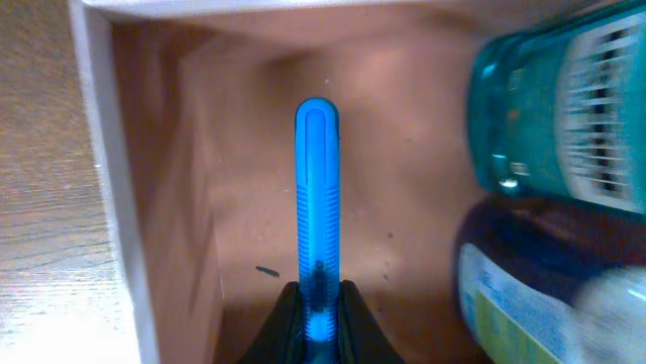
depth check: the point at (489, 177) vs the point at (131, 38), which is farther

the point at (489, 177)

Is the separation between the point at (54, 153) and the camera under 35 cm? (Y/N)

Y

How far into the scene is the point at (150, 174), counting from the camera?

approximately 12.0 cm

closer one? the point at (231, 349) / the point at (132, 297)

the point at (132, 297)

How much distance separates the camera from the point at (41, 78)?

approximately 17.6 cm

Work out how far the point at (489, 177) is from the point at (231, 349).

approximately 18.2 cm

